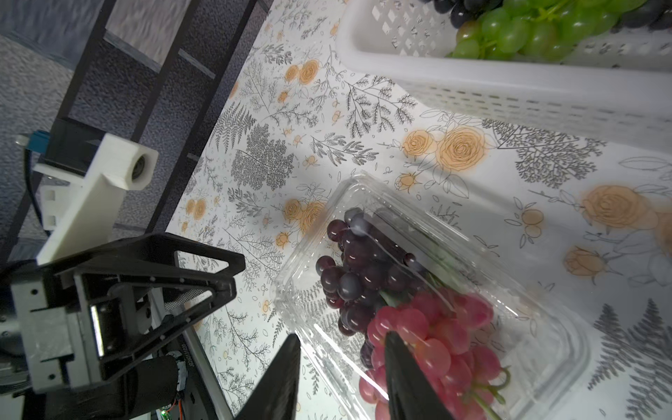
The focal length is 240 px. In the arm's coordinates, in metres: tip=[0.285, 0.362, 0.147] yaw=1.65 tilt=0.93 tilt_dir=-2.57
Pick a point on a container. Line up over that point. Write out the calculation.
Container: at (533, 334)
Spot straight below the gripper: (393, 329)
Offset right in the picture ≈ 0.074 m
Offset up in the picture ≈ -0.005 m
Picture right, in the arm's axes = (cos(yaw), sin(yaw)) = (cos(1.65), sin(1.65)) = (-0.079, 0.997)
Picture up, in the arm's axes = (-sin(yaw), cos(yaw)) = (-0.997, -0.079)
Move = offset right · picture right + offset up · picture up = 0.074 · (-0.079, 0.997) + (-0.005) · (-0.997, -0.079) = (-0.001, 0.074) m
New position = tip + move = (0.285, 0.362) + (-0.001, 0.074) = (0.284, 0.436) m
Length of the move = √((-0.001)² + 0.074²) = 0.074 m
Lined up before the move (within 0.02 m)? 0.074 ≥ 0.02, so no
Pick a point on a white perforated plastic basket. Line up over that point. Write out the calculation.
White perforated plastic basket: at (603, 97)
Spot straight below the gripper: (393, 329)
Offset right in the picture ≈ 0.103 m
Offset up in the picture ≈ 0.086 m
Picture right, in the arm's axes = (cos(yaw), sin(yaw)) = (cos(1.65), sin(1.65)) = (-0.079, 0.997)
Picture up, in the arm's axes = (-sin(yaw), cos(yaw)) = (-0.997, -0.079)
Move = offset right · picture right + offset up · picture up = 0.103 · (-0.079, 0.997) + 0.086 · (-0.997, -0.079) = (-0.094, 0.096) m
New position = tip + move = (0.285, 0.362) + (-0.094, 0.096) = (0.191, 0.458) m
Length of the move = √((-0.094)² + 0.096²) = 0.134 m
Lined up before the move (within 0.02 m)? 0.134 ≥ 0.02, so no
